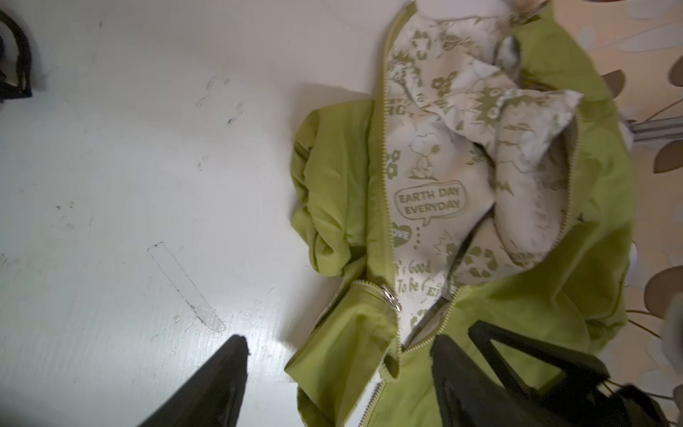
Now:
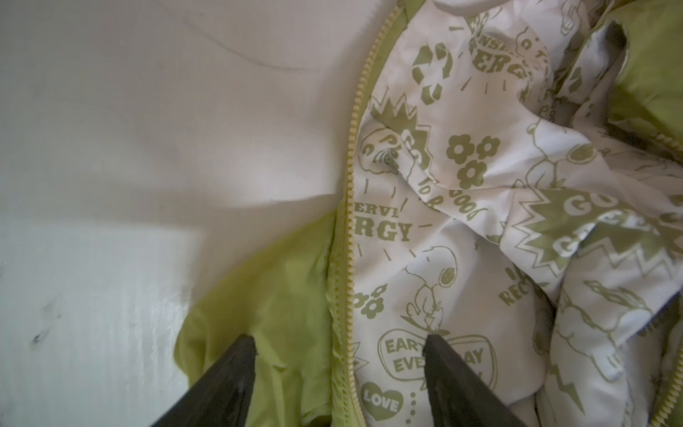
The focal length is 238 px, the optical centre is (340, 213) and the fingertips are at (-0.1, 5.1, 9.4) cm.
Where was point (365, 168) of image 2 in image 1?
[390, 78]
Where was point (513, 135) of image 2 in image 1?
[462, 67]
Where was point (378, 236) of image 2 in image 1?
[396, 113]
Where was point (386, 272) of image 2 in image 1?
[400, 133]
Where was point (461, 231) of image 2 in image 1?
[442, 128]
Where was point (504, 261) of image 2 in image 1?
[468, 145]
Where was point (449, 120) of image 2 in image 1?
[431, 68]
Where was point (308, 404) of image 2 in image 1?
[351, 226]
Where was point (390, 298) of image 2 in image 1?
[401, 166]
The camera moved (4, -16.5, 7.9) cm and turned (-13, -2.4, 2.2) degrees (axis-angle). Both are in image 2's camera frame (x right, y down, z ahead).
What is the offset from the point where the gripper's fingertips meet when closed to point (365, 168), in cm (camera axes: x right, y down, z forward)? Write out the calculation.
In image 1: (390, 78)
Lens distortion: small, but non-square pixels can throw off triangulation
Depth by eye ≈ 13.8 cm
Right of the camera = (x − centre x) × depth ÷ focal length = (365 − 340) × 13.8 ÷ 238 = 1.4 cm
Down from the camera = (y − centre y) × depth ÷ focal length = (168 − 213) × 13.8 ÷ 238 = -2.6 cm
From the fingertips = (right, down, depth) − fingertips = (1.4, -2.6, 13.8) − (-0.1, 5.1, 9.4) = (1.5, -7.7, 4.4) cm
Would the fingertips close on that exact spot? no
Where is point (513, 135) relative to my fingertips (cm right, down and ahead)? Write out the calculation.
In image 1: (462, 67)
Lens distortion: small, but non-square pixels can throw off triangulation
Depth by eye ≈ 13.0 cm
Right of the camera ≈ 9.4 cm
Down from the camera ≈ -4.0 cm
From the fingertips = (right, down, depth) − fingertips = (9.4, -4.0, 13.0) − (-0.1, 5.1, 9.4) = (9.5, -9.1, 3.6) cm
Would the fingertips close on that exact spot? no
